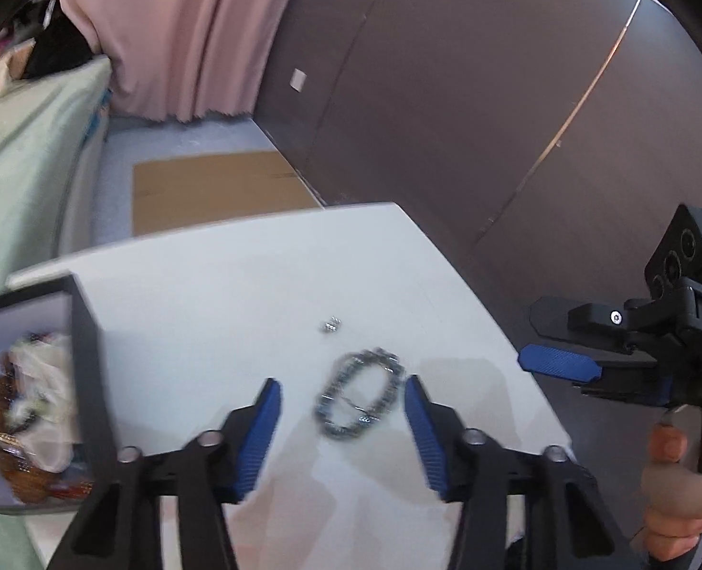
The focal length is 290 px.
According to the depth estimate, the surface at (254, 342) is 186 millimeters from the camera.
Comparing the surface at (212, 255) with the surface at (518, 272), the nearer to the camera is the surface at (212, 255).
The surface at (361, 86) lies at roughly 802 millimeters from the camera.
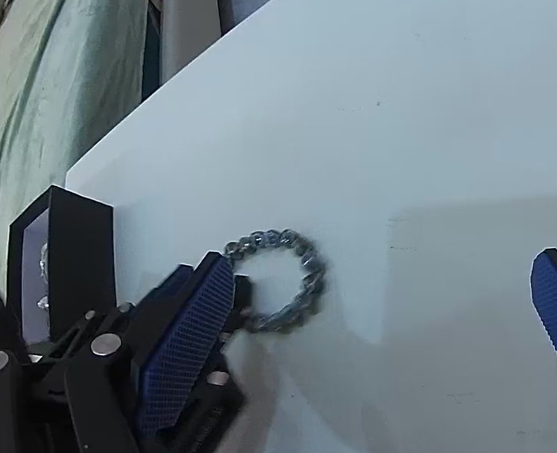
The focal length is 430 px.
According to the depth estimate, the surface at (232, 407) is 171 millimeters from the camera.
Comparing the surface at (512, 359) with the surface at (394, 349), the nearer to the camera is the surface at (512, 359).
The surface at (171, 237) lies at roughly 288 millimeters from the camera.
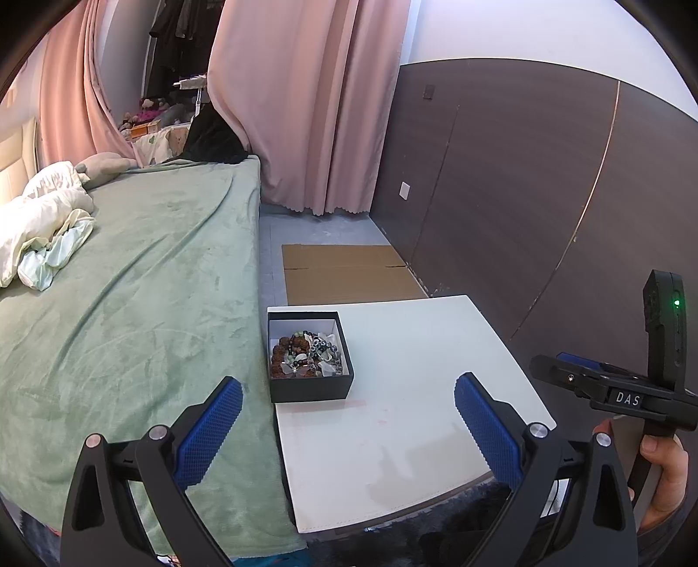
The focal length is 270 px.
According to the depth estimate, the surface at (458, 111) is 924 millimeters from the camera.
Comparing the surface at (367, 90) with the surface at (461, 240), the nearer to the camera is the surface at (461, 240).
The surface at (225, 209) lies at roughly 772 millimeters from the camera.
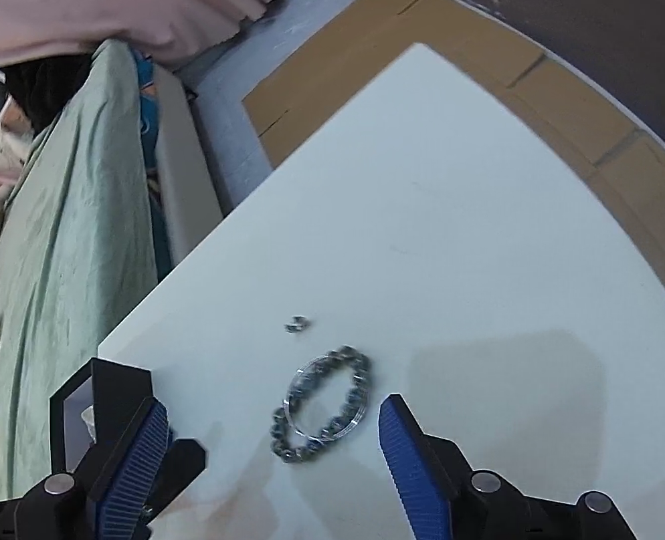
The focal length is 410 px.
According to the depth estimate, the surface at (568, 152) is 622 millimeters from the camera.
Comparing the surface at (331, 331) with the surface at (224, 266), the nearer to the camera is the surface at (331, 331).
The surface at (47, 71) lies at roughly 1056 millimeters from the camera.
